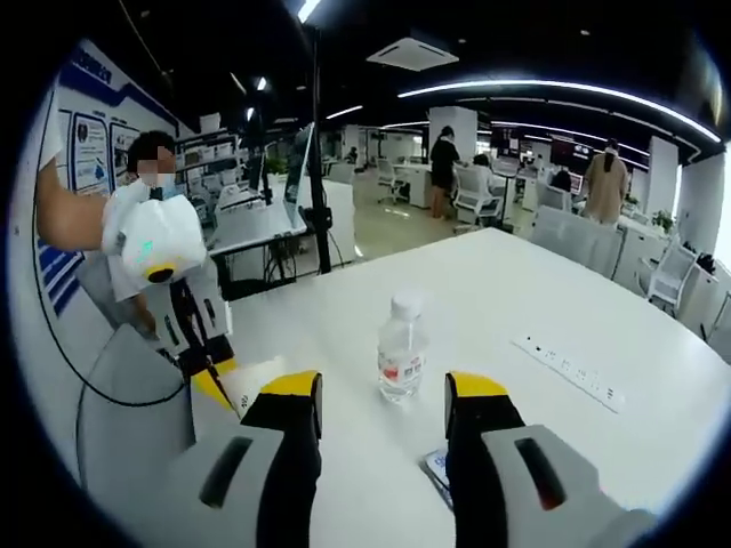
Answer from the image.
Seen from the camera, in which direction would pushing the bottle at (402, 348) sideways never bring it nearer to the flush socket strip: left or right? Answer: left
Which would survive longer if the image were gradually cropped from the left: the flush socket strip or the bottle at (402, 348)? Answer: the flush socket strip
